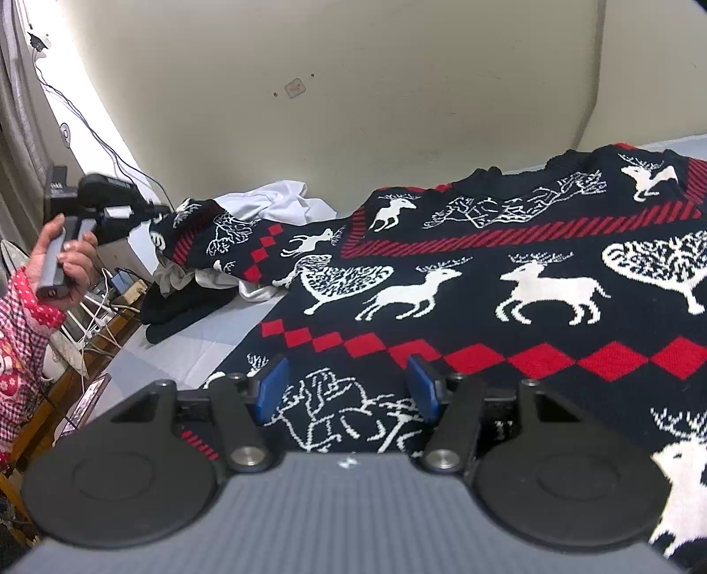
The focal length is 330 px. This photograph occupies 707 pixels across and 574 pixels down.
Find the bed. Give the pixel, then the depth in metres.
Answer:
[194, 349], 0.339 metres

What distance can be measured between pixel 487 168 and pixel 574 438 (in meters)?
0.333

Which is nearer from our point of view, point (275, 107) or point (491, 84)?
point (491, 84)

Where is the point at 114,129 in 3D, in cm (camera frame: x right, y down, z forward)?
(-63.1, -44.9, 59.4)

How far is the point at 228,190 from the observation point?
0.552 metres

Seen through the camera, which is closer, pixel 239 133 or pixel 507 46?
pixel 507 46

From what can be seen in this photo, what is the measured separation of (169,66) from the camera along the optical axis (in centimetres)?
39.2

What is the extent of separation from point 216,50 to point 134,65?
259 mm

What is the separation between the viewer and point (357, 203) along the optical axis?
1.465 ft

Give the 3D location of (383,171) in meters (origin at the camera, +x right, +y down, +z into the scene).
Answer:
(0.038, -0.162, 0.392)

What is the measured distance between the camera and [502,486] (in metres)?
0.046

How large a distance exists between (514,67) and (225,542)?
1.219 ft

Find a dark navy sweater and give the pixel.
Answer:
(508, 283)

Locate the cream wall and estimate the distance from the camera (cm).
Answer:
(353, 88), 32.9 cm

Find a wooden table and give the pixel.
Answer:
(126, 324)

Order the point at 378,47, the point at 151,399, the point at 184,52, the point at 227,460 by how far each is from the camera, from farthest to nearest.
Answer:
the point at 184,52
the point at 378,47
the point at 151,399
the point at 227,460

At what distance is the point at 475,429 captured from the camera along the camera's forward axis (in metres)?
0.068

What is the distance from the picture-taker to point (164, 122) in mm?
498

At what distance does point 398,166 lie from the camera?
37.6cm

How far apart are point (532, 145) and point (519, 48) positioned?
4.18 inches

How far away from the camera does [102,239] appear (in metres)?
0.301
